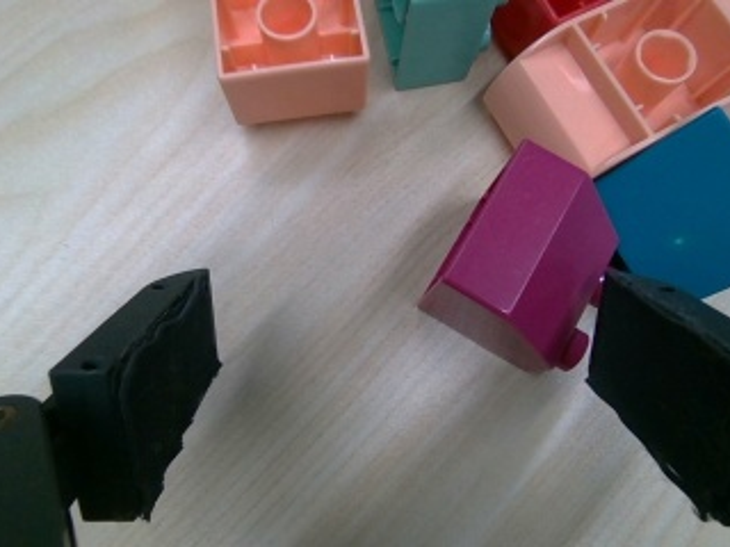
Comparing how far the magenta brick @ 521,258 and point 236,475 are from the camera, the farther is point 236,475.
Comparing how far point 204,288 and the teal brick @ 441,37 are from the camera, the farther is the teal brick @ 441,37.
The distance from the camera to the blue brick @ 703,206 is 0.096 meters.
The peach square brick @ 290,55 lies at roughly 0.109 meters from the camera.
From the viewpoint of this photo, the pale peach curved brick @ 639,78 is 0.107 meters away.
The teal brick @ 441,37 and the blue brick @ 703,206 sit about 0.064 meters from each other.
